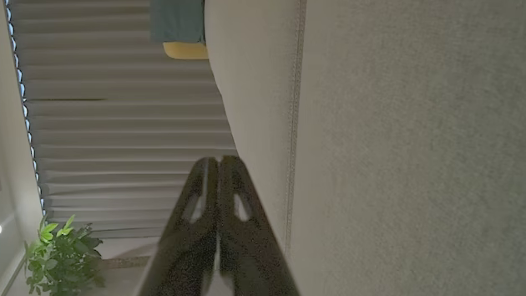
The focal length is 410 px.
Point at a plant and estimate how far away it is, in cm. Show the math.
Position in the image: (64, 259)
Endpoints: (40, 235), (85, 290)
Apparent size = sqrt((85 - 40)^2 + (290 - 235)^2) = 71 px
Physical size ≈ 61.7 cm
Depth = focal length * physical size / apparent size = 410 * 61.7 / 71 = 356.3 cm
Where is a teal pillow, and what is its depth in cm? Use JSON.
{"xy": [186, 27], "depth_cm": 279.7}
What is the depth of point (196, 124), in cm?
409.1
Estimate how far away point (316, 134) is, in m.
0.35
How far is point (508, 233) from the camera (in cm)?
14.8
